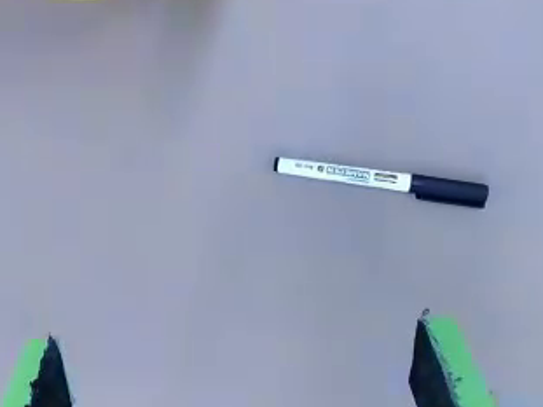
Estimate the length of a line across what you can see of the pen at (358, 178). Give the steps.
Actual size: about 13.7 cm
Endpoints: (275, 166), (486, 197)
Apparent size = sqrt((486 - 275)^2 + (197 - 166)^2) = 213 px
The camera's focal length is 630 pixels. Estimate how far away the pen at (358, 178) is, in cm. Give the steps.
Depth = focal length * actual size / apparent size = 630 * 13.7 / 213 = 40.5 cm
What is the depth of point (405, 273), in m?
0.397
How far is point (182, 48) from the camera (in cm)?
41.8
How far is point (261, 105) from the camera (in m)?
0.410
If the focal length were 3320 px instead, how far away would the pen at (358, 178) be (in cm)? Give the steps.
Depth = focal length * actual size / apparent size = 3320 * 13.7 / 213 = 213.5 cm
